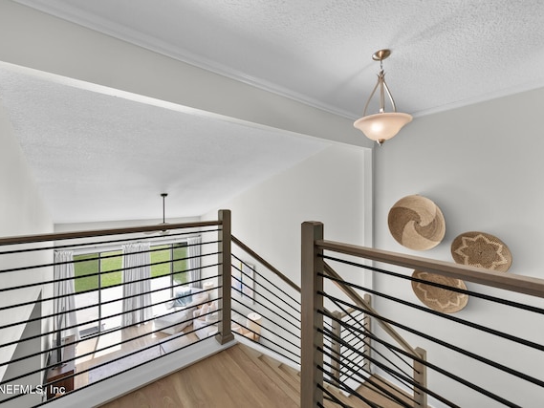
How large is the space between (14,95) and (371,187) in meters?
3.25

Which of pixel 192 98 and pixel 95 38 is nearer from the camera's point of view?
pixel 95 38

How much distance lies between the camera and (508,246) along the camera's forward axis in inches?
90.9

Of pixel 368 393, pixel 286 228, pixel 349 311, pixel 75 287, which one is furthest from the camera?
pixel 75 287

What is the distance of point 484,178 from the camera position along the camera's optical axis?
8.00 feet

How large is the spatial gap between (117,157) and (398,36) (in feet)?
8.89

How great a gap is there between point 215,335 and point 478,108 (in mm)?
3024

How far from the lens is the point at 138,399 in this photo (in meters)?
1.52

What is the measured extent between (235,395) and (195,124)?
84.8 inches

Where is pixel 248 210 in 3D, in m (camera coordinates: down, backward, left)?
(0.13, -5.14, 0.47)

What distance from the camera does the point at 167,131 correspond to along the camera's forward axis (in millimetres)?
2487

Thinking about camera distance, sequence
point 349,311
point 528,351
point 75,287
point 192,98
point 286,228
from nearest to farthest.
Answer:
1. point 192,98
2. point 528,351
3. point 349,311
4. point 286,228
5. point 75,287

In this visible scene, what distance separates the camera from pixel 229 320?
6.82 feet

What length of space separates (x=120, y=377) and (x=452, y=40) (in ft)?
9.61

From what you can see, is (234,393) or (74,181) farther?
(74,181)

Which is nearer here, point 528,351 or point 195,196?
point 528,351

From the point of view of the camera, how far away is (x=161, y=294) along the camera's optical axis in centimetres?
718

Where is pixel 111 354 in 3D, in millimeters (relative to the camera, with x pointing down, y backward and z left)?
(3053, -5283, 3275)

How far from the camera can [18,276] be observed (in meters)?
2.15

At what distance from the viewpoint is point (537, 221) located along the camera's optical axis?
2.18 metres

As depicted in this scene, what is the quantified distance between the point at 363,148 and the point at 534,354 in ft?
7.55

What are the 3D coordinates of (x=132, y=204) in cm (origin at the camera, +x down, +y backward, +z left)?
(0, -458, 246)

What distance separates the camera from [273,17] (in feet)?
4.64
